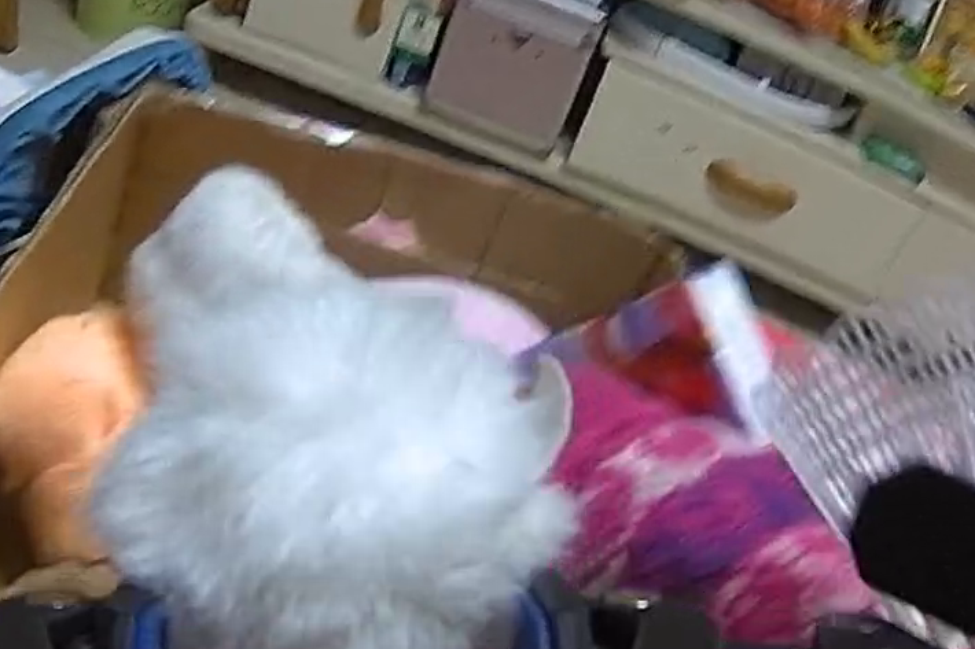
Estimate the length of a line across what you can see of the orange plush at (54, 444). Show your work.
True size ≈ 5.9 cm
Endpoints: (30, 537), (89, 311)
Apparent size = sqrt((89 - 30)^2 + (537 - 311)^2) = 234 px
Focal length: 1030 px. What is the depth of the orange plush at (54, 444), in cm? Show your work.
Distance = focal length * true size / apparent size = 1030 * 5.9 / 234 = 26.0 cm
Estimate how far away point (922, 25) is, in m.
1.279
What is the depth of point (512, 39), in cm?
131.9
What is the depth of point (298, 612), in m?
0.113
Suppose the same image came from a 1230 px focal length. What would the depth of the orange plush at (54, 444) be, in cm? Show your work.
Distance = focal length * true size / apparent size = 1230 * 5.9 / 234 = 31.0 cm
